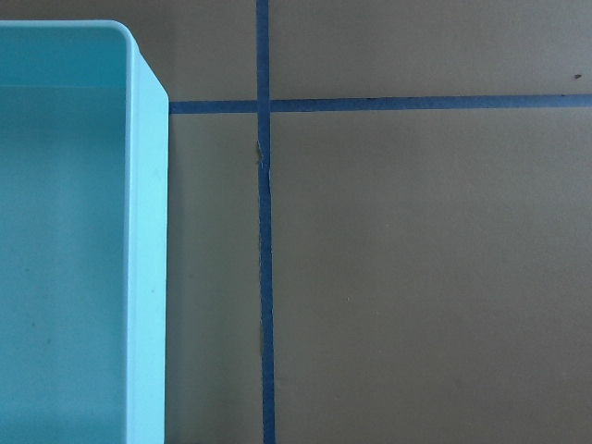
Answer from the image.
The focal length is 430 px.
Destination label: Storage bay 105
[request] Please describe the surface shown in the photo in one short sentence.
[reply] It is a flat, plain, greyish-brown surface.
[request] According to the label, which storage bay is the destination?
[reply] Storage bay 105
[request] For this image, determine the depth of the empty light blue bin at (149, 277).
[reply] approximately 30.0 cm
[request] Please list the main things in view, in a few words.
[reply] An open bin and crossing strips of tape
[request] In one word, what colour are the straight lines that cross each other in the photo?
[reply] Blue
